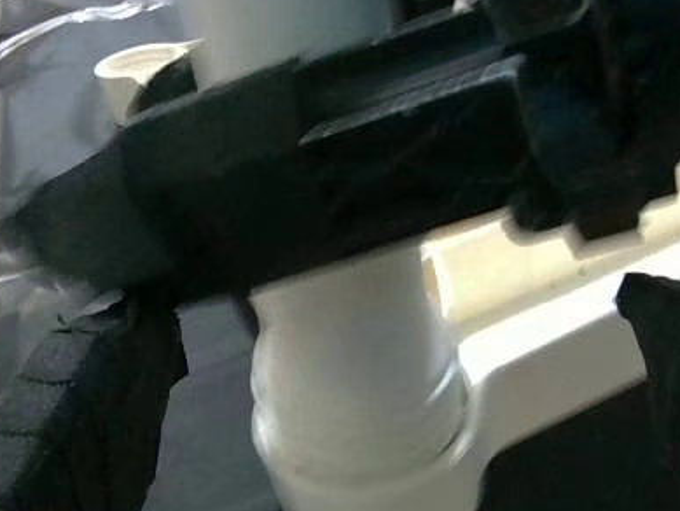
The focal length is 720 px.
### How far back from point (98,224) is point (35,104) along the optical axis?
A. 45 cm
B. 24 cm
A.

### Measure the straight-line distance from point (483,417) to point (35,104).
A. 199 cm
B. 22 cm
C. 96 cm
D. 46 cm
D.

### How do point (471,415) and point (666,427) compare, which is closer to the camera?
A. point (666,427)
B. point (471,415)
A.

